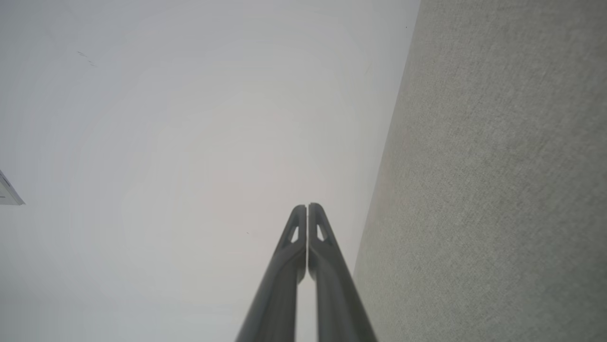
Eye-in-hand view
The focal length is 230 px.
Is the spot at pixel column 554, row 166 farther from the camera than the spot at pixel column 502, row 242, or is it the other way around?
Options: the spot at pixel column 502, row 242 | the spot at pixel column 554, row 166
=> the spot at pixel column 502, row 242
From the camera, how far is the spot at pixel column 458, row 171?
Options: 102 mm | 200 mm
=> 200 mm
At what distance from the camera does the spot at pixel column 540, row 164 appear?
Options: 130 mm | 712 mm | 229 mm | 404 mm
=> 130 mm
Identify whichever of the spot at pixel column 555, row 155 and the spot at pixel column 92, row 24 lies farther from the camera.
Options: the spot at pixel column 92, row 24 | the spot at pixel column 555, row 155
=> the spot at pixel column 92, row 24
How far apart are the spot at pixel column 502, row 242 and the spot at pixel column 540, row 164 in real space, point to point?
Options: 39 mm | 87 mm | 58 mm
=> 58 mm
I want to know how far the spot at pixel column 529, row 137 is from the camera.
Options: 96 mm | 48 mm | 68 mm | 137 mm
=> 137 mm
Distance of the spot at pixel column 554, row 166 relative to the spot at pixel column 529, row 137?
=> 23 mm
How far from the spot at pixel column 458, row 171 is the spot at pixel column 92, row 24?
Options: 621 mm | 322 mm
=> 621 mm
